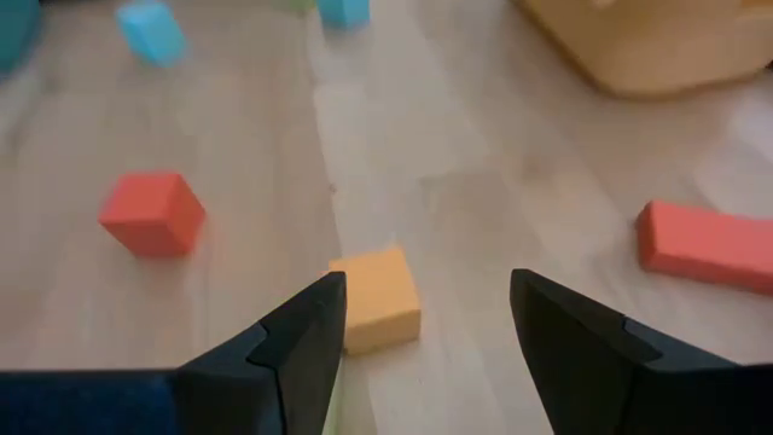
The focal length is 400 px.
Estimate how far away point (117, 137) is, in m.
0.25
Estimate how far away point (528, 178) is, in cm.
21.3
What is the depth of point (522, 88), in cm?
26.0
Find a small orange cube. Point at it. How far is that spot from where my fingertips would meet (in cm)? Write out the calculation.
Where the fingertips would meet: pixel (426, 286), depth ≈ 10.9 cm
Small orange cube: pixel (377, 313), depth ≈ 14.1 cm
Ahead = object depth − fingertip depth = 14.1 − 10.9 = 3.2 cm
Right of the fingertips ≈ -1.4 cm
Down from the fingertips ≈ 1.5 cm
Straight-line distance = √(ahead² + right² + down²) = √(3.2² + (-1.4)² + 1.5²) = 3.8 cm
